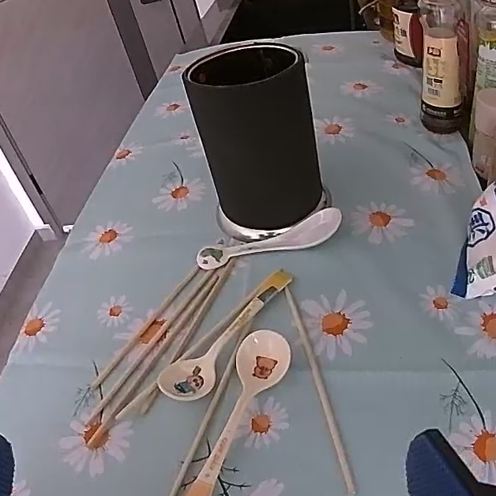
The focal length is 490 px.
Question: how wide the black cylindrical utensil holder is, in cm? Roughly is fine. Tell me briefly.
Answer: Something like 10 centimetres.

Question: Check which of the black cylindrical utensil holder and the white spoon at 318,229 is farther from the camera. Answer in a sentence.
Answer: The white spoon, it's more distant.

